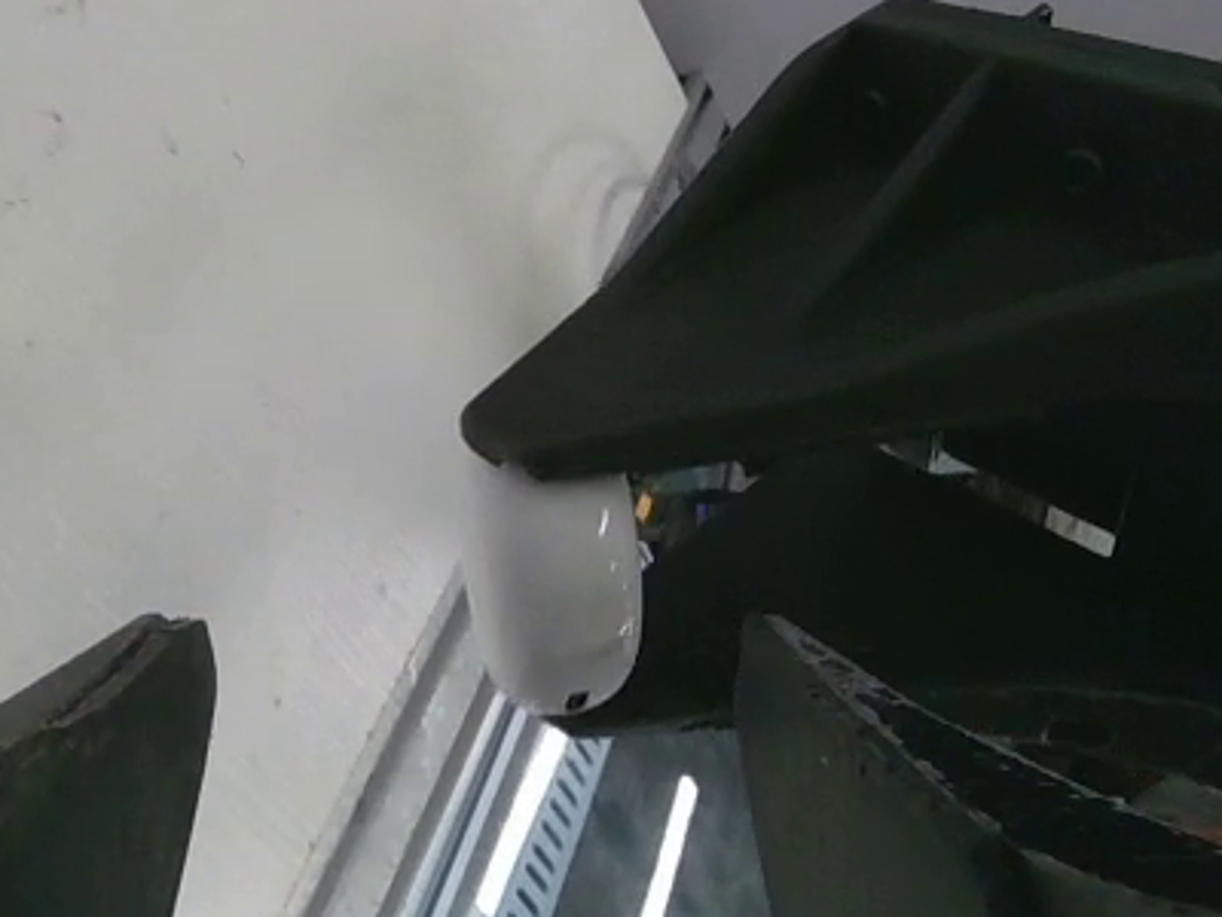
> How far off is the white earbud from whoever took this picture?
14.8cm.
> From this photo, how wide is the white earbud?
2.2cm.
